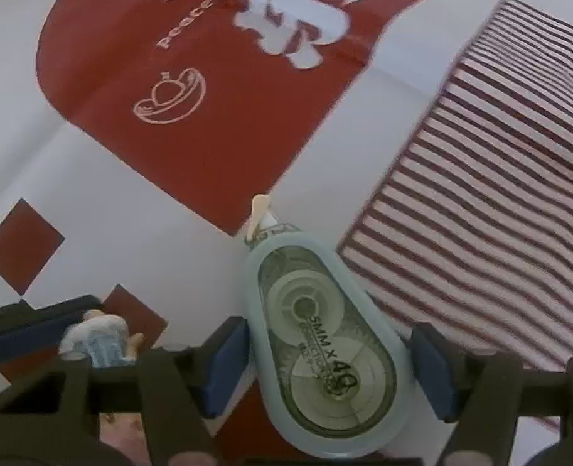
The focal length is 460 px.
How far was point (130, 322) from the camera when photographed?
0.571ft

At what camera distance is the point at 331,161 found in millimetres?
193

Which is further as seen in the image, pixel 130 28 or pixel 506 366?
pixel 130 28

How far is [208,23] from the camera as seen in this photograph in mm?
225

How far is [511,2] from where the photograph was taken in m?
0.231

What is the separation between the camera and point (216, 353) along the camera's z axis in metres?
0.104

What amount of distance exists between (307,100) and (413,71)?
51mm

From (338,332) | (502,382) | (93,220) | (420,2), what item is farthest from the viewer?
(420,2)

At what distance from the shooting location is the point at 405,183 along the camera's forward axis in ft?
0.610

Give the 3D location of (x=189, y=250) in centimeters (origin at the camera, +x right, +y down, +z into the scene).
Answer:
(-3.9, 0.7, 18.3)

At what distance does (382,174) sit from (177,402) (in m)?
0.138

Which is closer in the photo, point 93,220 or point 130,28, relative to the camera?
point 93,220

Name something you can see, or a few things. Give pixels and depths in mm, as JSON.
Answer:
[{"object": "correction tape", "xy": [324, 345], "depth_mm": 130}]

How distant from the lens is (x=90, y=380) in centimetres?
8.4

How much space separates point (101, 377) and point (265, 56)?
0.173 meters

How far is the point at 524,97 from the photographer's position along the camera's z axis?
0.601 feet

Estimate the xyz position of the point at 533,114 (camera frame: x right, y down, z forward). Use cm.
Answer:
(10.9, -5.3, 18.3)

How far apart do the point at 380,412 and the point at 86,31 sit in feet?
0.797
